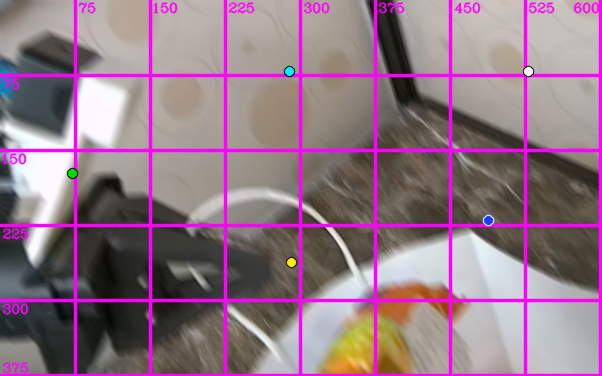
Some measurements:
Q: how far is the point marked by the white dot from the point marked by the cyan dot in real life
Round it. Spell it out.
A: thirty-three centimetres
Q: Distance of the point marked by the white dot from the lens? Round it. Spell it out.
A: sixty-four centimetres
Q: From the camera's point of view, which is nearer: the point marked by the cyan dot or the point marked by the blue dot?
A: the point marked by the blue dot
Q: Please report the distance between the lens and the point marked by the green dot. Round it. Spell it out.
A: twenty-four centimetres
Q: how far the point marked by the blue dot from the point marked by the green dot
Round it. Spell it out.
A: fifty-two centimetres
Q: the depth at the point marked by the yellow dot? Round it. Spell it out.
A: seventy-one centimetres
